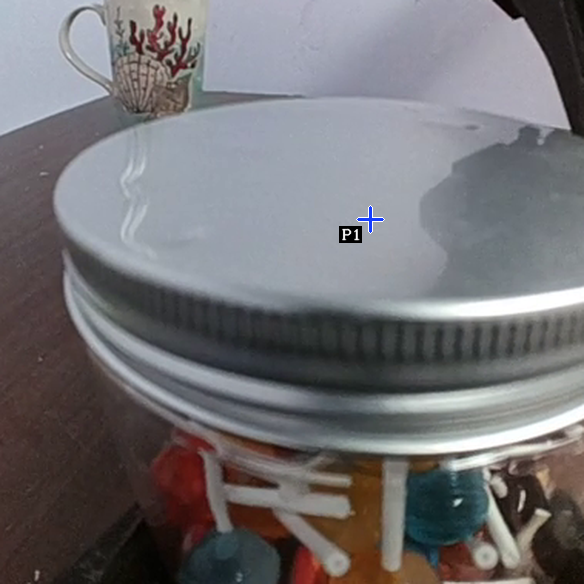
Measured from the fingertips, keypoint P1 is 6.9 cm away.
